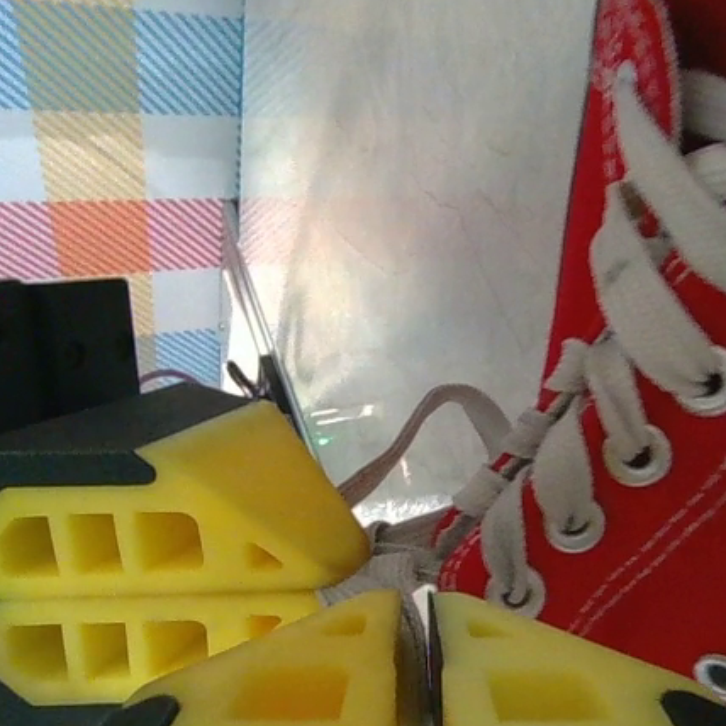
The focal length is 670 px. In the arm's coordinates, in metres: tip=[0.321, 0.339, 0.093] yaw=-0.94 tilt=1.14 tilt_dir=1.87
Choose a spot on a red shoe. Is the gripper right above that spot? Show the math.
Red shoe: pixel (725, 452)
Spot straight below the gripper: (568, 584)
Offset right in the image ≈ 0.016 m
Offset up in the image ≈ 0.024 m
Image right, in the arm's axes = (cos(yaw), sin(yaw)) = (cos(-0.94), sin(-0.94)) = (0.590, -0.808)
Image up, in the arm's axes = (-sin(yaw), cos(yaw)) = (0.808, 0.590)
Move = offset right × image right + offset up × image up = 0.016 × (0.590, -0.808) + 0.024 × (0.808, 0.590) = (0.029, 0.001) m
Target = tip + move = (0.321, 0.339) + (0.029, 0.001) = (0.350, 0.340) m
Distance to move = √(0.029² + 0.001²) = 0.029 m
Lined up (within 0.02 m)? 0.029 ≥ 0.02, so no
